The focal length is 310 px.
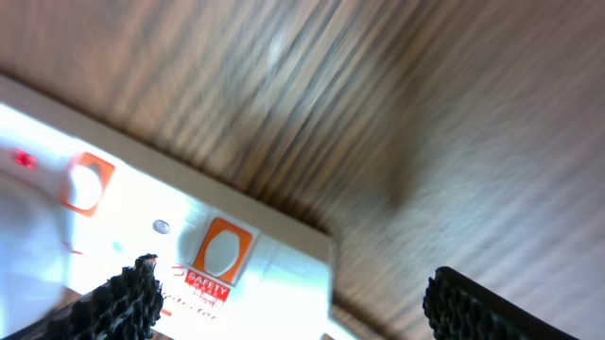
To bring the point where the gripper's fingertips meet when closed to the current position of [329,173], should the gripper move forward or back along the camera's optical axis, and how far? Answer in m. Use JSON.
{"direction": "forward", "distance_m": 0.022}

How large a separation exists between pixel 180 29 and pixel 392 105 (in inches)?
3.08

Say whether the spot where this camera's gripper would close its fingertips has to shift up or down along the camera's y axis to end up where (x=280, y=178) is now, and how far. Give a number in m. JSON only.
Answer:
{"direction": "up", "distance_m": 0.031}

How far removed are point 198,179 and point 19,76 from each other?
86 millimetres

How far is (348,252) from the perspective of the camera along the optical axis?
128mm

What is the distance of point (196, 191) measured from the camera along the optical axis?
0.366 feet

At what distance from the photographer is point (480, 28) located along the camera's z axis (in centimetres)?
9.1

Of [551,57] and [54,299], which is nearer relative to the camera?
[551,57]

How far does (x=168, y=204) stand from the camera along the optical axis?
107mm

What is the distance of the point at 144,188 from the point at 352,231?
0.080 m

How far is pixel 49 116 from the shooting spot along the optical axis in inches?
4.42

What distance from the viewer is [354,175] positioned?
0.378 feet

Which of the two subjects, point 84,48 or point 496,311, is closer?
point 496,311

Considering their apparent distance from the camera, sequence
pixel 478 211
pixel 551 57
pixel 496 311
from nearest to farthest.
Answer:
pixel 496 311, pixel 551 57, pixel 478 211

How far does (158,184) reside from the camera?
0.107 m

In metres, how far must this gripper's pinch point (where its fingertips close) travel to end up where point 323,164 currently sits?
0.043

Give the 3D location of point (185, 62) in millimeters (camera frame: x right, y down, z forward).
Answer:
(-41, -38, 110)

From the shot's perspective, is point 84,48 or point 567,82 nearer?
point 567,82

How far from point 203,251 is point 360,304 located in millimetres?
75

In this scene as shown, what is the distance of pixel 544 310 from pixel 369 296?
69 millimetres

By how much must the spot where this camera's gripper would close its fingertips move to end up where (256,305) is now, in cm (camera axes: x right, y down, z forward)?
(-1.5, 1.5, 1.6)

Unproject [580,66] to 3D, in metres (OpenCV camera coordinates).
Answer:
(0.084, -0.031, 0.091)

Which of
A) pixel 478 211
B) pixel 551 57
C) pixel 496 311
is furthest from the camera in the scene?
pixel 478 211

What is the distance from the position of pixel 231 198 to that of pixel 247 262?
2.5 cm

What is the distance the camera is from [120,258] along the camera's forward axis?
114 millimetres

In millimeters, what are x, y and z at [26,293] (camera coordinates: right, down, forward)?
(-94, 43, 105)

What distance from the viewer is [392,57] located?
0.323ft
